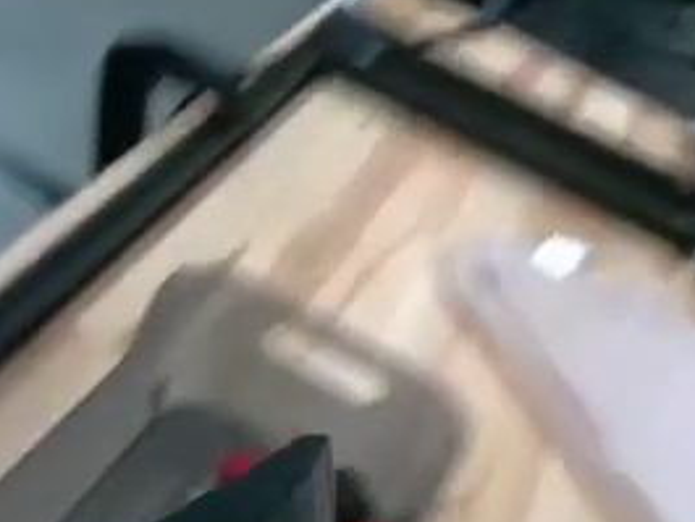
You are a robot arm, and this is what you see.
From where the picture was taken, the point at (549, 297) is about 51.2 cm away.
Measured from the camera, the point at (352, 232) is 52.7 cm away.
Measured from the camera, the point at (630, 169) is 63.2 cm away.
